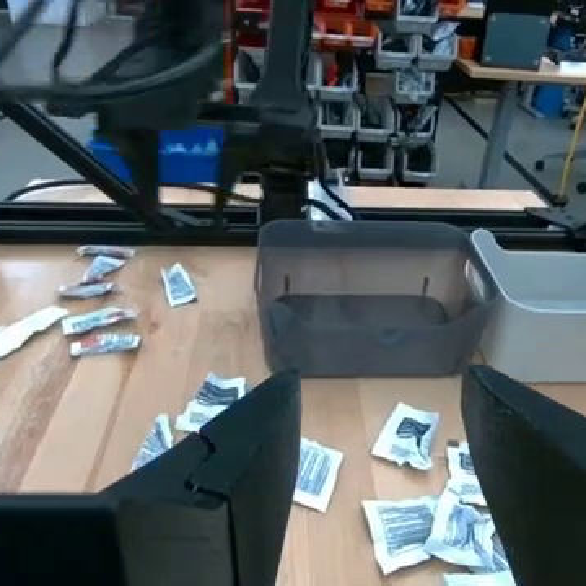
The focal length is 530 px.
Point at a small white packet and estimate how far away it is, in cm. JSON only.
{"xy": [404, 438], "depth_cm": 38.9}
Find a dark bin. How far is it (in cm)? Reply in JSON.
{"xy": [376, 310], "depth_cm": 52.5}
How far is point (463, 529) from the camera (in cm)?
33.0
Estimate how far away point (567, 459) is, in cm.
6.7
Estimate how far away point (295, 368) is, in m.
0.434
